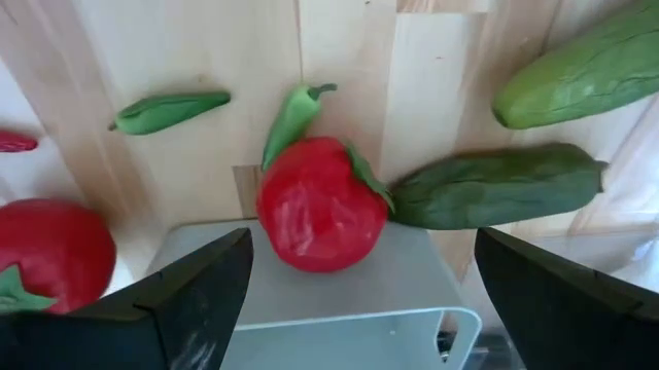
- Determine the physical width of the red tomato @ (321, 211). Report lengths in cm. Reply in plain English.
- A grasp on the red tomato @ (321, 211) requires a jaw opening of about 4.9 cm.
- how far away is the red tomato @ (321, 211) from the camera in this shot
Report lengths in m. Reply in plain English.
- The depth of the red tomato @ (321, 211) is 0.144 m.
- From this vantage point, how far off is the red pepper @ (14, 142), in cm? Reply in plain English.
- In camera coordinates, the red pepper @ (14, 142) has a depth of 16.5 cm.
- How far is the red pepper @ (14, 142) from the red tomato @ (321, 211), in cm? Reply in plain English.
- Between the red pepper @ (14, 142) and the red tomato @ (321, 211), the distance is 15.9 cm.
